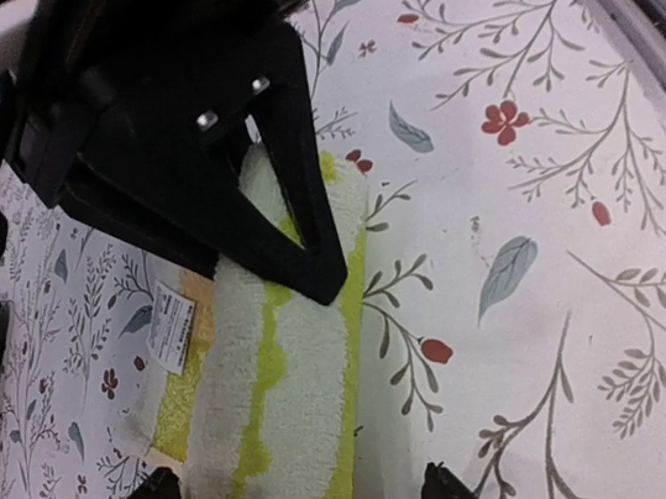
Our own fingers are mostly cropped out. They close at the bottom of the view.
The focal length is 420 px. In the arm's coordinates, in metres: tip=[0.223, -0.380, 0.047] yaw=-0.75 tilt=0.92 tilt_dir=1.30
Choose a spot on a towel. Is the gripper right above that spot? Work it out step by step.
Towel: at (256, 418)
Going straight down, the gripper lands at: (301, 489)
Error right in the image ≈ -0.009 m
Error up in the image ≈ 0.018 m
Image right, in the arm's axes = (cos(yaw), sin(yaw)) = (cos(-0.75), sin(-0.75)) = (0.732, -0.682)
Image up, in the arm's axes = (-sin(yaw), cos(yaw)) = (0.682, 0.732)
Move = error right × image right + error up × image up = -0.009 × (0.732, -0.682) + 0.018 × (0.682, 0.732) = (0.006, 0.019) m
New position = tip + move = (0.223, -0.380) + (0.006, 0.019) = (0.229, -0.361) m
Distance to move = √(0.006² + 0.019²) = 0.01992 m
Lined up (within 0.02 m)? 0.01992 < 0.02, so yes
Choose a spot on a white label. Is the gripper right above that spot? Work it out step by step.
White label: at (173, 310)
Going straight down, the gripper lands at: (301, 489)
Error right in the image ≈ -0.078 m
Error up in the image ≈ 0.061 m
Image right, in the arm's axes = (cos(yaw), sin(yaw)) = (cos(-0.75), sin(-0.75)) = (0.732, -0.682)
Image up, in the arm's axes = (-sin(yaw), cos(yaw)) = (0.682, 0.732)
Move = error right × image right + error up × image up = -0.078 × (0.732, -0.682) + 0.061 × (0.682, 0.732) = (-0.015, 0.098) m
New position = tip + move = (0.223, -0.380) + (-0.015, 0.098) = (0.208, -0.282) m
Distance to move = √((-0.015)² + 0.098²) = 0.099 m
Lined up (within 0.02 m)? 0.099 ≥ 0.02, so no
